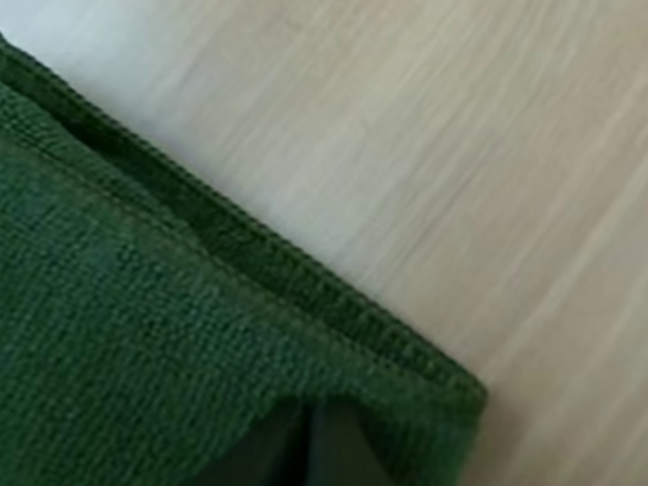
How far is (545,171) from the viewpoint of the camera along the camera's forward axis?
0.136m

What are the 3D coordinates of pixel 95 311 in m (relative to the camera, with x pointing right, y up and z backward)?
(-0.040, -0.012, -0.120)

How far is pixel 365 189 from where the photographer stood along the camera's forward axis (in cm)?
14.8

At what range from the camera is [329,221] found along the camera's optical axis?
14.8cm

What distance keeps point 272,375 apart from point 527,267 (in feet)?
0.190

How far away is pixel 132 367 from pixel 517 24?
0.109 m

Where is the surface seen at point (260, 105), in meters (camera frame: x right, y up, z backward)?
(-0.015, 0.033, -0.161)

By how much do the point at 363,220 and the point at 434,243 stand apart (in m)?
0.017

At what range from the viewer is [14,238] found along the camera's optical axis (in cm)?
12.6

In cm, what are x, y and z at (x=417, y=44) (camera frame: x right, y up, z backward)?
(2.2, 4.7, -15.3)

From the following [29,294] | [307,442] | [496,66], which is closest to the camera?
[307,442]

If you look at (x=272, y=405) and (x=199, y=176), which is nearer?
(x=272, y=405)

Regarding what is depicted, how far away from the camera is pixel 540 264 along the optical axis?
0.132 metres

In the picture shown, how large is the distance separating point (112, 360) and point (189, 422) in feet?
0.059

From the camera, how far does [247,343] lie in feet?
0.370

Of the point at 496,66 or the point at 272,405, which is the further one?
the point at 496,66

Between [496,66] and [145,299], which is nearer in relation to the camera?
[145,299]

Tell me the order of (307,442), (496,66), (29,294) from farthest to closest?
(496,66), (29,294), (307,442)

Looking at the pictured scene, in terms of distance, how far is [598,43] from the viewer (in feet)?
0.458

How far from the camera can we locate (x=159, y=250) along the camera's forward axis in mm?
120

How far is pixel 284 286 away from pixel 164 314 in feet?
0.076

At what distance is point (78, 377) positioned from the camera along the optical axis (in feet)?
0.388

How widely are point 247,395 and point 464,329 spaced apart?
4.8cm
